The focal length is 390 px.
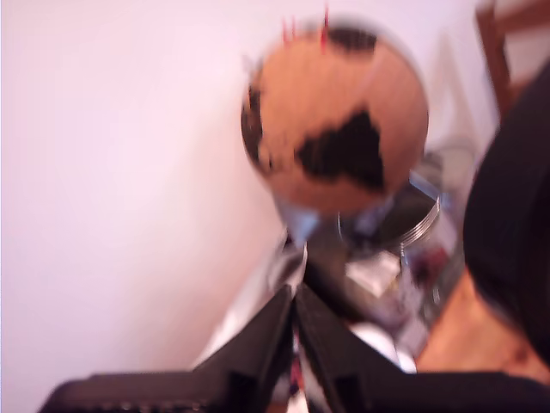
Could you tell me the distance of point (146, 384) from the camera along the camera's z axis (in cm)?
5.7

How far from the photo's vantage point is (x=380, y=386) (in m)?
0.055

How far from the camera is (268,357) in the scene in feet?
0.280

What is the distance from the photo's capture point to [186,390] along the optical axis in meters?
0.055

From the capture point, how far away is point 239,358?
0.085m

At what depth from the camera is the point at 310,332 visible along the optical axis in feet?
0.322

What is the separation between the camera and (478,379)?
0.056 metres

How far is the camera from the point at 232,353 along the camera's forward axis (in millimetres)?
87

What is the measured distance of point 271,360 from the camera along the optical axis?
0.285 ft
